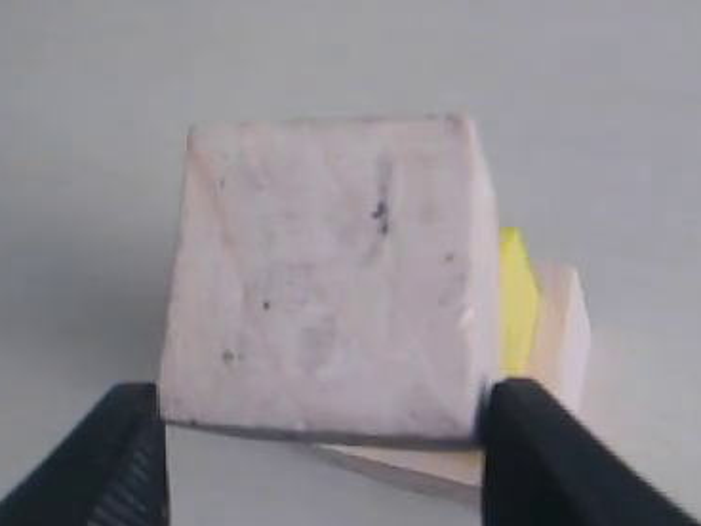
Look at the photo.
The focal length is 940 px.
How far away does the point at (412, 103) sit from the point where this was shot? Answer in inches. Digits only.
18.4

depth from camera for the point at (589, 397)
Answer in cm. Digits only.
39.0

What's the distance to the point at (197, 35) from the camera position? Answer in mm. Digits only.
526

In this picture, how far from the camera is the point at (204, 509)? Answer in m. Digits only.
0.421

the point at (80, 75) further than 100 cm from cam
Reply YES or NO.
NO

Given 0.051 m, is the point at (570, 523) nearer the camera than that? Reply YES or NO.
NO

